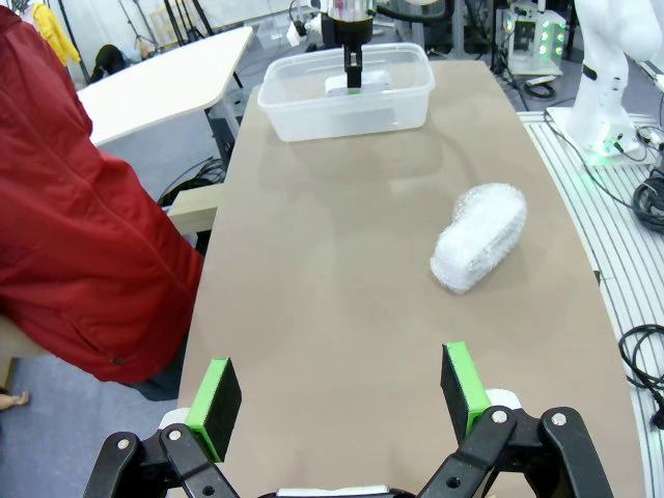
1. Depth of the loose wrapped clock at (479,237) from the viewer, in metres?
0.437 metres.
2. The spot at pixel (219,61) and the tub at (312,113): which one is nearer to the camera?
The tub at (312,113).
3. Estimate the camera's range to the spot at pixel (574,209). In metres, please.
0.685 metres.
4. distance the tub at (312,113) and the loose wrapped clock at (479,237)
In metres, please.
0.384 metres.
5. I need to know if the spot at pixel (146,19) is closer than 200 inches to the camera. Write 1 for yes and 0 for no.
1
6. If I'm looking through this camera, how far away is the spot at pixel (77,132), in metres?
0.454 metres.
